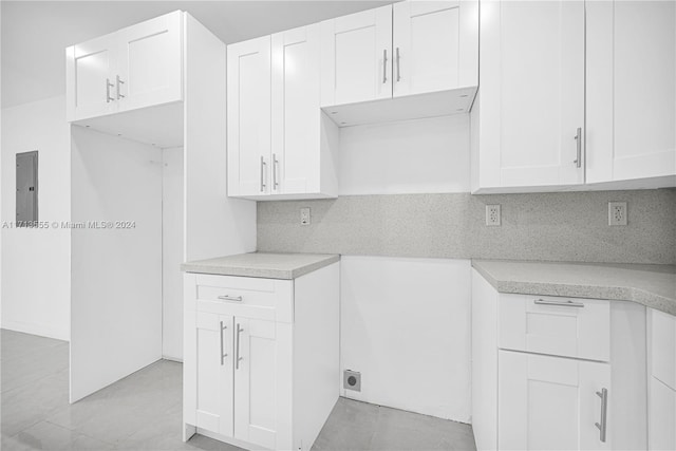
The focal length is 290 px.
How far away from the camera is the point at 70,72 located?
188 cm

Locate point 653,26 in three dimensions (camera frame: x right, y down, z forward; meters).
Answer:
(1.23, -0.77, 1.13)

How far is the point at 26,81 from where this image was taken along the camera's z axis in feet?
9.09

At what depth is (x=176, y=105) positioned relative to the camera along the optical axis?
5.39 ft

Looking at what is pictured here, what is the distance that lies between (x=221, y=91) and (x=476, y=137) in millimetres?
1571

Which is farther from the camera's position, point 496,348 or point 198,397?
point 198,397

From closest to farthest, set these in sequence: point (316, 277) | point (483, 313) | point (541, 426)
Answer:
point (541, 426)
point (483, 313)
point (316, 277)

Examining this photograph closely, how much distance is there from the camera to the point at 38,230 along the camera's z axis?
3105mm

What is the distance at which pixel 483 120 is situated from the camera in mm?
1410

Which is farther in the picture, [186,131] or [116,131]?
[116,131]

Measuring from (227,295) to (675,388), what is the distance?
170 cm

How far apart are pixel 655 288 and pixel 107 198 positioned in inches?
119

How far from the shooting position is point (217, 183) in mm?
1838

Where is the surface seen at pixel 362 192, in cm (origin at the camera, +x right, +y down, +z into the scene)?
(17, -22, 198)

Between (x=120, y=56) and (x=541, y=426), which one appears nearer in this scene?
(x=541, y=426)

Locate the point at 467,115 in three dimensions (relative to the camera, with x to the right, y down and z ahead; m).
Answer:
(0.79, -0.67, 1.76)

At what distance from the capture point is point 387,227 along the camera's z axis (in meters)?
1.90

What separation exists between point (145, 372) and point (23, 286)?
86.6 inches

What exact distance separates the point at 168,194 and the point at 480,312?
2.51 metres

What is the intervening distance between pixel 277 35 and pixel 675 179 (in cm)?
206

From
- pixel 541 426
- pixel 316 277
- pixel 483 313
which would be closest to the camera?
pixel 541 426

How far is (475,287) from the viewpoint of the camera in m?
1.61

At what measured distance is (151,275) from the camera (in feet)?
8.05
